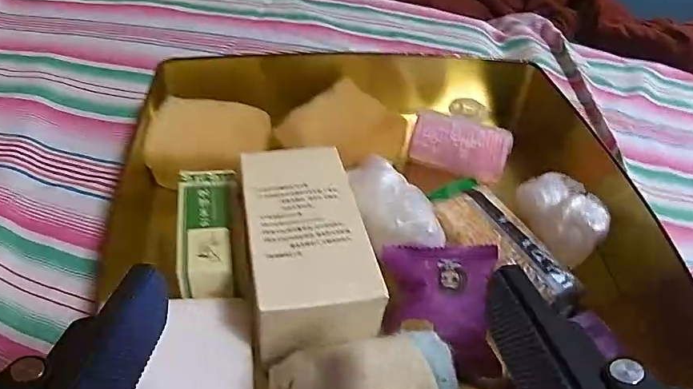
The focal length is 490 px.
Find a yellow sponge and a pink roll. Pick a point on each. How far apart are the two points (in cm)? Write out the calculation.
Yellow sponge: at (342, 117), depth ≈ 30.5 cm
Pink roll: at (458, 146), depth ≈ 29.9 cm
Offset in the image plane ≈ 7.4 cm
Depth offset = 30.5 − 29.9 = 0.6 cm
Total distance = √(offset in the image plane² + depth offset²) = √(7.4² + 0.6²) = 7.4 cm
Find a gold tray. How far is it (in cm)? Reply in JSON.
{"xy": [640, 287], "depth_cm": 22.9}
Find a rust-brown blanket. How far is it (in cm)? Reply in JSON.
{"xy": [586, 13], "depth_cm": 76.5}
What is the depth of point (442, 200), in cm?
27.2
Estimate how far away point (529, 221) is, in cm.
26.5
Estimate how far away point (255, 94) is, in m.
0.333
